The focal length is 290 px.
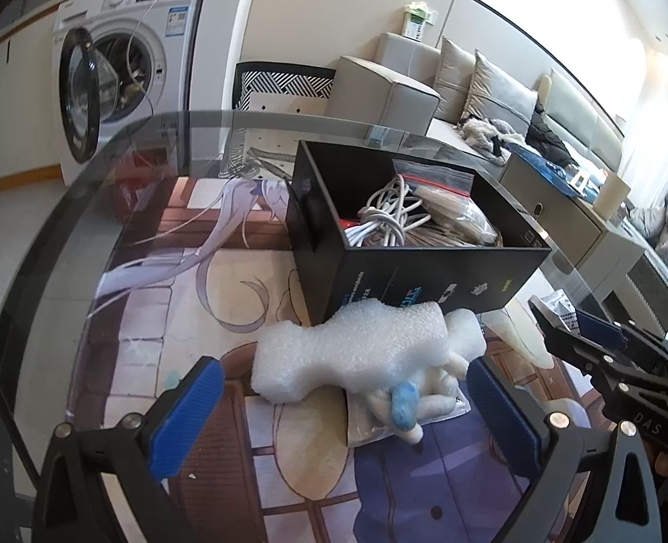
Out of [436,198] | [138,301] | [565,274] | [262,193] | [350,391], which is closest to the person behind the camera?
[350,391]

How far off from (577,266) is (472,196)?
2.025 ft

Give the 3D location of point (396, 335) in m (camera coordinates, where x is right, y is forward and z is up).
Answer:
(0.026, 0.120, -0.027)

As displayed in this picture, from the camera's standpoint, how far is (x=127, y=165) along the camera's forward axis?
267mm

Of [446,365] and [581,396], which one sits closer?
[446,365]

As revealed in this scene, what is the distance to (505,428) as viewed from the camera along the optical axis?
0.226ft

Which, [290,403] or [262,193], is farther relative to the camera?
[262,193]

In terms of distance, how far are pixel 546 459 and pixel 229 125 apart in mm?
529

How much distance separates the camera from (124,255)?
0.587ft

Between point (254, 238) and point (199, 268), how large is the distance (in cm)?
5.1

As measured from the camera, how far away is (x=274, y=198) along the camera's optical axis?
0.27 meters

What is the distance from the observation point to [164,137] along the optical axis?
33.6cm

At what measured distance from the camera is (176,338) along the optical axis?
0.491 feet

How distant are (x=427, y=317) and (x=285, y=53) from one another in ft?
5.21

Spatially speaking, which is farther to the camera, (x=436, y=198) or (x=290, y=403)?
(x=436, y=198)

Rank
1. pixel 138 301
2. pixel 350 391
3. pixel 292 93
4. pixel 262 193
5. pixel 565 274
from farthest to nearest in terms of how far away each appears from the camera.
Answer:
pixel 292 93
pixel 565 274
pixel 262 193
pixel 138 301
pixel 350 391

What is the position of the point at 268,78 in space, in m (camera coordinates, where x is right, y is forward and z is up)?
(-0.353, 1.240, 0.999)

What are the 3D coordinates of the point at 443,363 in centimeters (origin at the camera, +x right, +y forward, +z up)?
(5.2, 12.5, -4.4)

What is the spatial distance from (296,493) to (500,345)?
18.3 cm

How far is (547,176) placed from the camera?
2.064 ft

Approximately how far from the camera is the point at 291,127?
0.46 meters

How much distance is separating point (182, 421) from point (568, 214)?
2.899 feet

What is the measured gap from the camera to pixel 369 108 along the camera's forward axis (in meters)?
0.91
